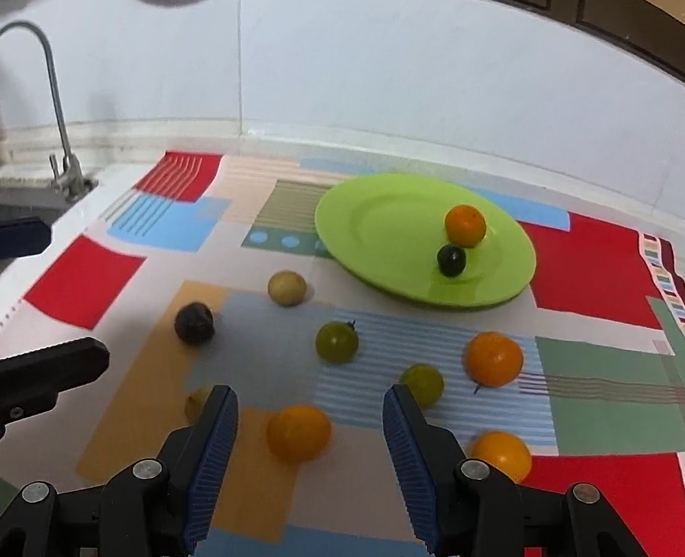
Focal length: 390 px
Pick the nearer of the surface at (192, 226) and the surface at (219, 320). The surface at (219, 320).
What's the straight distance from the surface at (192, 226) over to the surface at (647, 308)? 505 millimeters.
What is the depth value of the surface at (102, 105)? 453 millimeters.
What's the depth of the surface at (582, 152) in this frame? 415 millimeters.
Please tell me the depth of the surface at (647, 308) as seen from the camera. 347 millimeters.
